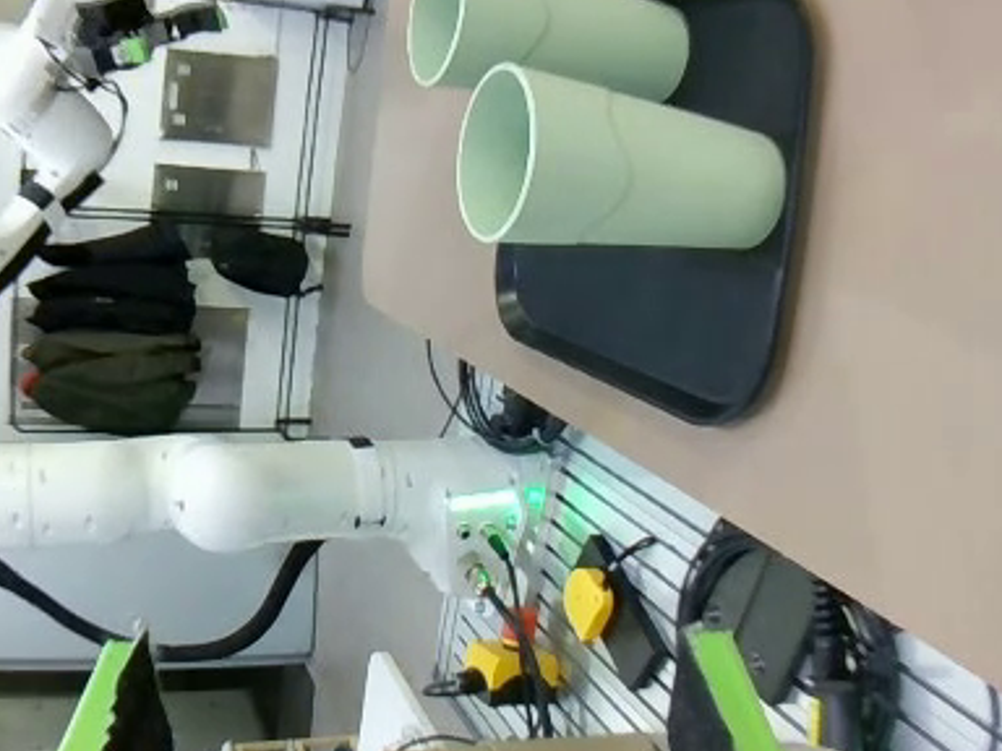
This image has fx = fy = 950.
Which object has the greater depth, the cup near [564, 160] or the tray near [669, 324]?
[A] the cup
[B] the tray
-> B
Could you tell me whether the cup near [564, 160] would fit into a gap 10 centimetres wide?
[A] Yes
[B] No
-> A
distance from the cup near [564, 160] to the tray near [669, 324]?
[A] 20 centimetres
[B] 37 centimetres
-> A
